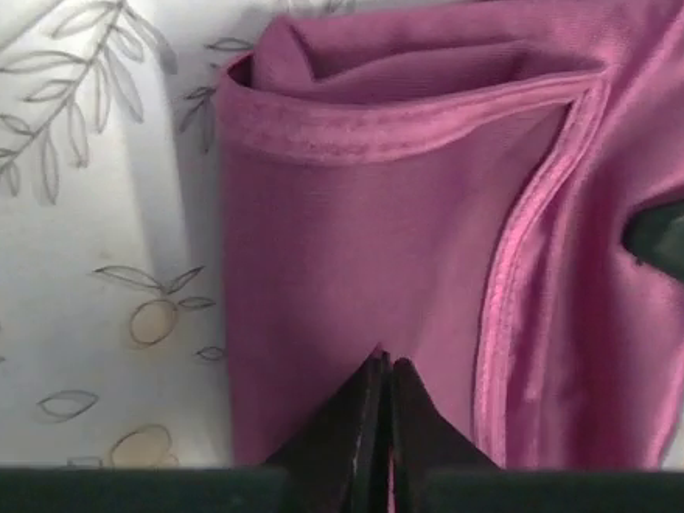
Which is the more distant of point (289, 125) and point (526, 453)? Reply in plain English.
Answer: Probably point (526, 453).
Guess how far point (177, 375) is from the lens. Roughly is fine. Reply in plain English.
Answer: Roughly 12 centimetres.
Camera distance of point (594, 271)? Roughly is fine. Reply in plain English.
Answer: Around 19 centimetres.
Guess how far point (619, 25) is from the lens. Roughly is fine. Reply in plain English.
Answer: Depth: 16 centimetres.
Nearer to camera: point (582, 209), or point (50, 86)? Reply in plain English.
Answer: Point (50, 86) is nearer.
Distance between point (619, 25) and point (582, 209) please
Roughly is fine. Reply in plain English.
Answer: The distance is about 5 centimetres.
